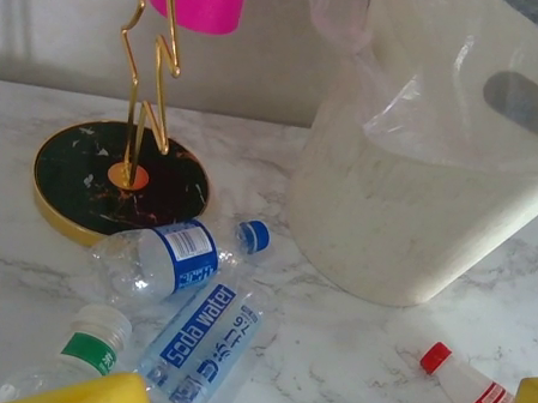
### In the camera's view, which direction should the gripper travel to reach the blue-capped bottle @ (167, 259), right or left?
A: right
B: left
B

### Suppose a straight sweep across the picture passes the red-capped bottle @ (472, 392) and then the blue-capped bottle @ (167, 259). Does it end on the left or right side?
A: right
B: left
B

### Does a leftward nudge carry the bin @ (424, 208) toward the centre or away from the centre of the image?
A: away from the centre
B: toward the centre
B

